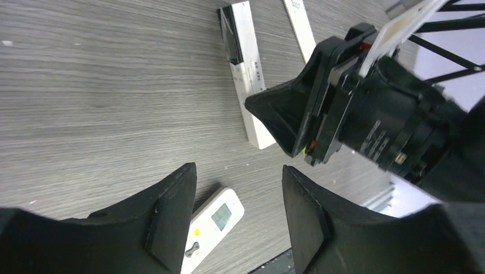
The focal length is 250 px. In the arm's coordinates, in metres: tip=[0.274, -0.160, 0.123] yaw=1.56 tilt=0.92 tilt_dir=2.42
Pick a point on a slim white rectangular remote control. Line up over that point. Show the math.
Slim white rectangular remote control: pixel (218, 215)
Where the gripper would land: (161, 137)
Gap right in the image ≈ 0.049 m
Gap up in the image ≈ -0.091 m
Image right, in the arm's axes = (cos(yaw), sin(yaw)) = (cos(1.56), sin(1.56)) = (0.011, 1.000)
Image up, in the arm's axes = (-sin(yaw), cos(yaw)) = (-1.000, 0.011)
Move = gap right × image right + gap up × image up = 0.049 × (0.011, 1.000) + (-0.091) × (-1.000, 0.011) = (0.092, 0.048) m
Goal = tip + move = (0.274, -0.160) + (0.092, 0.048) = (0.366, -0.112) m
Length of the move = √(0.092² + 0.048²) = 0.104 m
Already lined up (within 0.02 m)? 0.104 ≥ 0.02, so no
